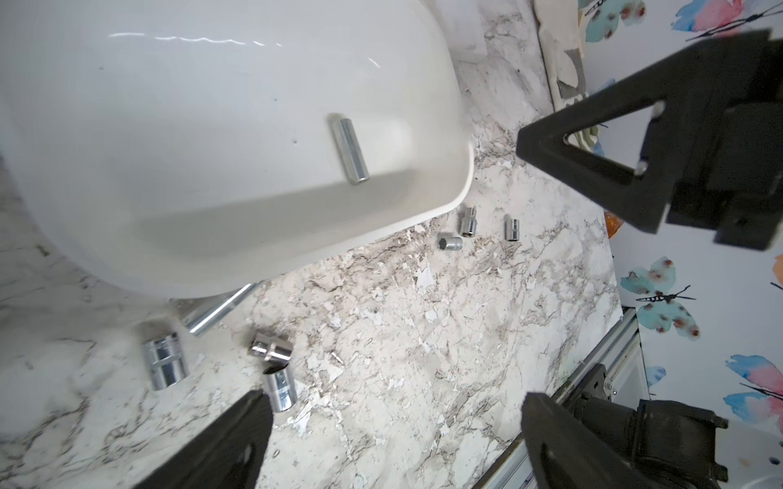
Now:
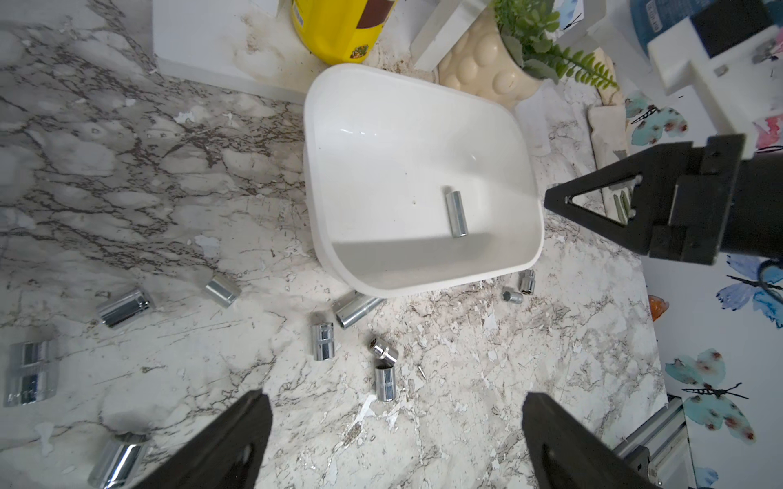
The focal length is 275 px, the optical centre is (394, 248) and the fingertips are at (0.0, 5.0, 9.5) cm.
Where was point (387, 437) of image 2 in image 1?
[298, 446]
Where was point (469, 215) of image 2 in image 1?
[372, 150]
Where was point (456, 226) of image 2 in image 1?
[351, 169]
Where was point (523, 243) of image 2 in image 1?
[452, 176]
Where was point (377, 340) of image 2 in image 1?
[256, 338]
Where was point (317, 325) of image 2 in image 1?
[149, 342]
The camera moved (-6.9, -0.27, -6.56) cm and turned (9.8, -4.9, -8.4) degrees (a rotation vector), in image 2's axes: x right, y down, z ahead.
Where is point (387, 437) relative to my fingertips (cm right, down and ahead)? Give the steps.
Same point in image 1: (298, 446)
Lens distortion: small
Without the rotation = (298, 446) rotated by (-9.8, 4.9, 8.4) degrees = (277, 502)
Parallax in x = 277 - 387 = -110 px
Pixels from centre = 277 - 394 = -117 px
Depth = (focal length × move right - pixels from centre × move ahead) / parallax = (275 × (-6.9) - (-117) × (-6.56)) / (-110) = (-1897.5 - 767.52) / (-110) = -2665.02 / (-110) = 24.2 cm
Right of the camera ≈ -0.7 cm
Down from the camera ≈ 15.6 cm
Offset = (right, down, depth) - fingertips = (-0.7, 15.6, 24.2) - (0.0, 5.0, 9.5) = (-0.7, 10.6, 14.7) cm
Is that point where the fingertips would close? no
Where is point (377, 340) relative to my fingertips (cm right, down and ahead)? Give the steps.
Same point in image 1: (256, 338)
Lens distortion: small
Without the rotation = (256, 338) rotated by (-9.8, 4.9, 8.4) degrees = (261, 368)
Parallax in x = 261 - 377 = -116 px
Pixels from centre = 261 - 394 = -133 px
Depth = (focal length × move right - pixels from centre × move ahead) / parallax = (275 × (-6.9) - (-133) × (-6.56)) / (-116) = (-1897.5 - 872.48) / (-116) = -2769.98 / (-116) = 23.9 cm
Right of the camera ≈ -1.5 cm
Down from the camera ≈ 7.5 cm
Offset = (right, down, depth) - fingertips = (-1.5, 7.5, 23.9) - (0.0, 5.0, 9.5) = (-1.5, 2.5, 14.4) cm
Is that point where the fingertips would close? no
